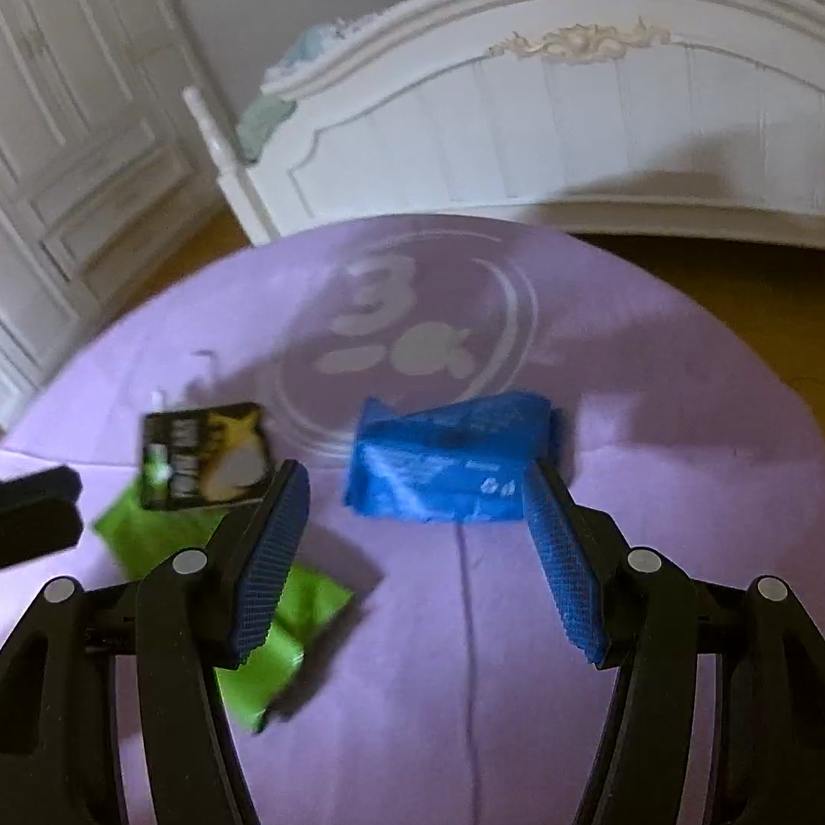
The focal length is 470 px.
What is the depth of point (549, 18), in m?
0.624
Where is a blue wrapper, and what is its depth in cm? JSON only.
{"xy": [451, 464], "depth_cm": 14.6}
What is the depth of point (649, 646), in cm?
5.2
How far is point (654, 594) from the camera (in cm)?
6.3
